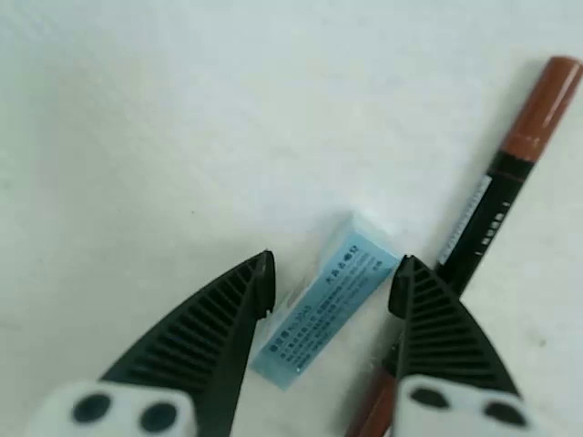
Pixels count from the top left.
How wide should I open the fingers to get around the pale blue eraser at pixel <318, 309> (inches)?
0.7 inches
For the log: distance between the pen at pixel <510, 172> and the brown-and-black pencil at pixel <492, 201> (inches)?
0.4 inches
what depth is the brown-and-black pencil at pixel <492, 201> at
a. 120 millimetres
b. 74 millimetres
a. 120 millimetres
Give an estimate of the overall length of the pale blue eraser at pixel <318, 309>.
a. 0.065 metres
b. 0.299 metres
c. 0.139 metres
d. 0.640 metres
a. 0.065 metres
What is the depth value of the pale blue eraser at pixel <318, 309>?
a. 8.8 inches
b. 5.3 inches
b. 5.3 inches
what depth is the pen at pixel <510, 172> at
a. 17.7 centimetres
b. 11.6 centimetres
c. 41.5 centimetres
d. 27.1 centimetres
b. 11.6 centimetres
